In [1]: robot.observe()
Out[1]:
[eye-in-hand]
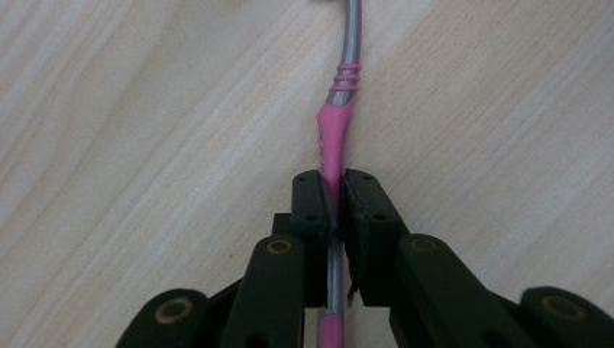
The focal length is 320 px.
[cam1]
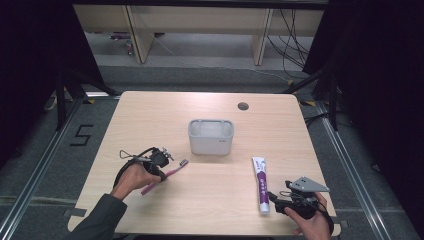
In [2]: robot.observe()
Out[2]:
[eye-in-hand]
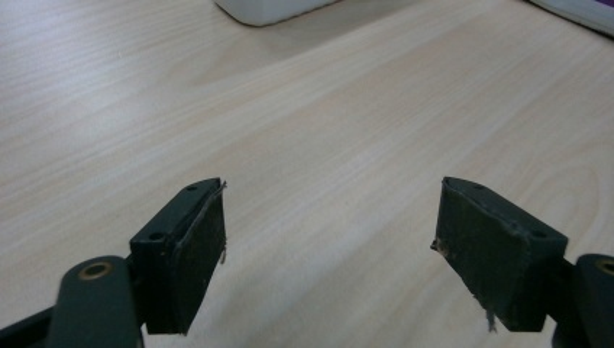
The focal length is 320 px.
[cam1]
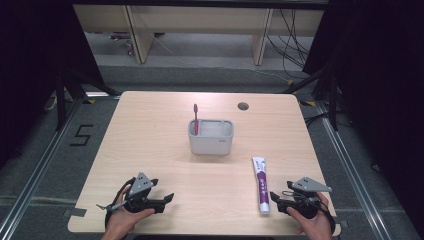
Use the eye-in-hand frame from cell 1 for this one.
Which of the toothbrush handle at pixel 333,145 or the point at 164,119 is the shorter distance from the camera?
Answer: The toothbrush handle at pixel 333,145 is closer.
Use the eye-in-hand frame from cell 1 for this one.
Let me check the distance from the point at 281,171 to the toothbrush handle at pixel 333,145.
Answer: I'd say 1.1 inches.
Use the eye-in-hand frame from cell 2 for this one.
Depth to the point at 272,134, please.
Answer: The depth is 6.6 inches.
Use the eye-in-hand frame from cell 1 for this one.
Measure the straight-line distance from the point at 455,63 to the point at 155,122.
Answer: It's about 4.3 inches.
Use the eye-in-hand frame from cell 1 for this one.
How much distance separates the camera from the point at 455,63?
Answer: Approximately 4.2 inches.
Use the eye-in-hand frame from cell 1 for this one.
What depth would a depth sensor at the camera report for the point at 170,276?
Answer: The camera is 4.7 inches from the point at 170,276.
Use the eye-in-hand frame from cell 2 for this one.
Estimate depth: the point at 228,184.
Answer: Depth: 5.8 inches.
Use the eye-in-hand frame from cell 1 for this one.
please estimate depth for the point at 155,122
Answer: Maybe 4.5 inches.
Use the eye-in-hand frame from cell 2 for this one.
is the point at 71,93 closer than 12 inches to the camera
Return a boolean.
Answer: True
